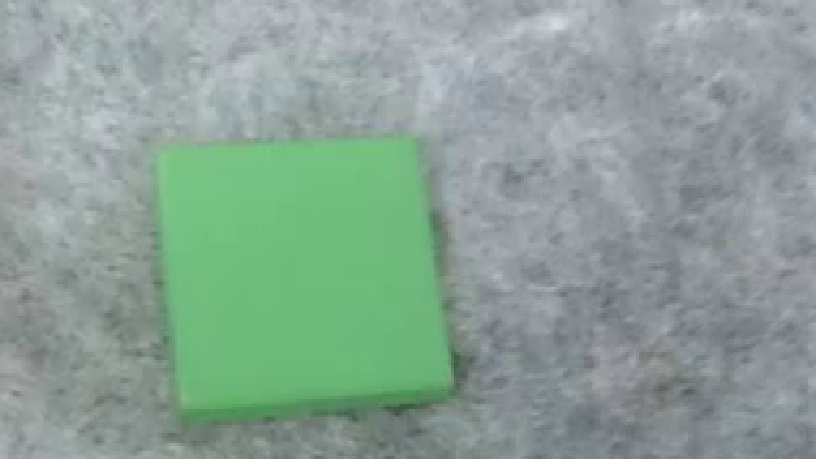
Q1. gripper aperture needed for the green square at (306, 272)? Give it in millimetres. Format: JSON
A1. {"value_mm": 37}

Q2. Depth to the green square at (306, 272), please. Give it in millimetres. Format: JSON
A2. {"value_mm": 155}

